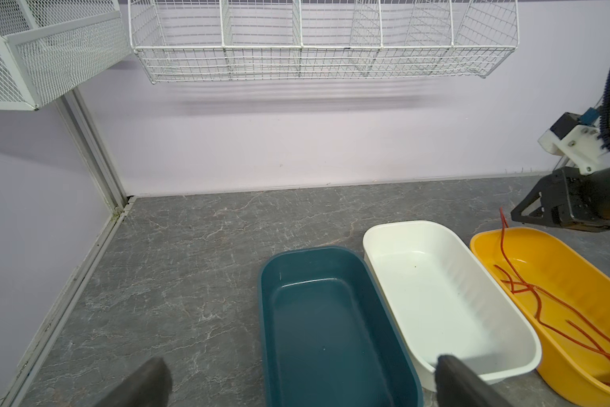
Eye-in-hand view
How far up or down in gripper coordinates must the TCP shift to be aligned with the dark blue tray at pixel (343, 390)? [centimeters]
The up/down offset of the dark blue tray at pixel (343, 390) from the tool axis, in the gripper's frame, is 23.9 cm down.
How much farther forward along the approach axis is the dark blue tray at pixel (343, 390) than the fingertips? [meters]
Looks like 0.150 m.
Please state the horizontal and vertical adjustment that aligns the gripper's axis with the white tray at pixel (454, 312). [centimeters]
Aligning the claw with the white tray at pixel (454, 312) in the gripper's frame takes 25.0 cm to the right and 21.7 cm down.
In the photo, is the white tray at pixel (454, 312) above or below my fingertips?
The white tray at pixel (454, 312) appears above the fingertips in the photo.
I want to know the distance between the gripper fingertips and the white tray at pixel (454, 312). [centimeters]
The gap is 41.5 cm.
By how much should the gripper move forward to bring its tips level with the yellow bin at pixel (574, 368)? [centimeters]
13.4 cm more.
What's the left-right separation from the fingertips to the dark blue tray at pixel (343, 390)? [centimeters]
Roughly 6.1 cm to the right for the dark blue tray at pixel (343, 390).
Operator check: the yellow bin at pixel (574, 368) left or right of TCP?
Pretty sure it's right.
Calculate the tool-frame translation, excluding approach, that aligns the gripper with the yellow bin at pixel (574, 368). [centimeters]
The in-plane displacement from the gripper axis to the yellow bin at pixel (574, 368) amounts to 31.3 cm to the right and 18.4 cm down.
